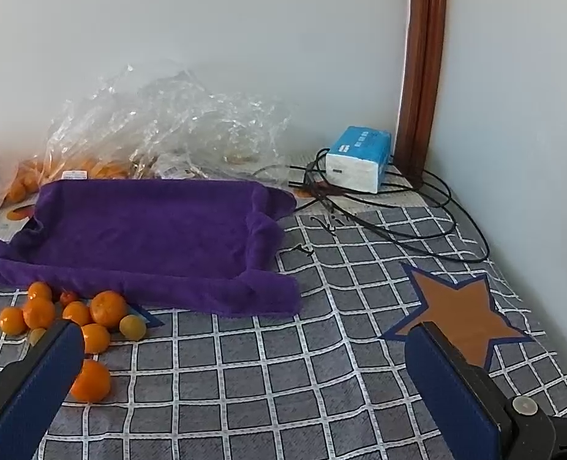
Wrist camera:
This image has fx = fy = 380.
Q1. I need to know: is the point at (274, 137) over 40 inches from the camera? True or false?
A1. False

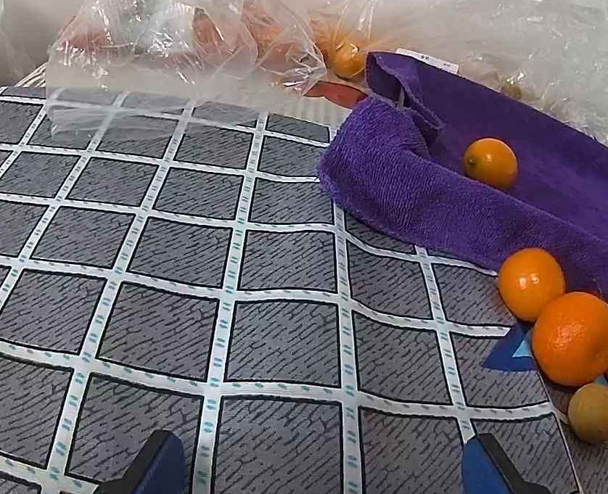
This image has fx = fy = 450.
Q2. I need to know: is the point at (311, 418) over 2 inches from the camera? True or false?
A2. True

